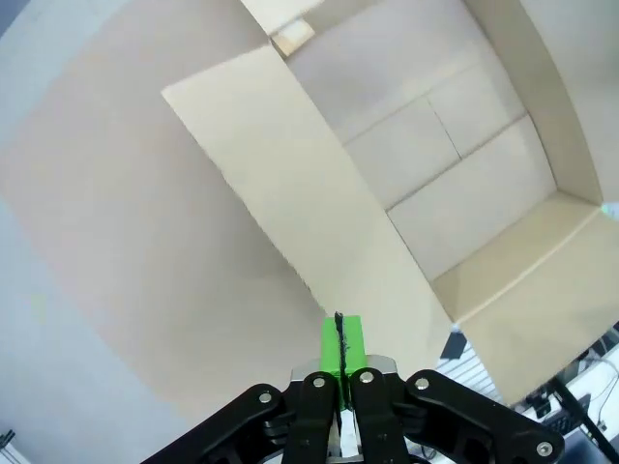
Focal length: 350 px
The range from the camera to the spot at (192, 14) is 342 mm.
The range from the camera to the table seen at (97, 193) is 418 mm.
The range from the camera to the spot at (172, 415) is 561 mm.
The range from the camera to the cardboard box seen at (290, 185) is 262 mm.
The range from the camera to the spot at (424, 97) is 385 mm.
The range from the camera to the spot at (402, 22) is 351 mm.
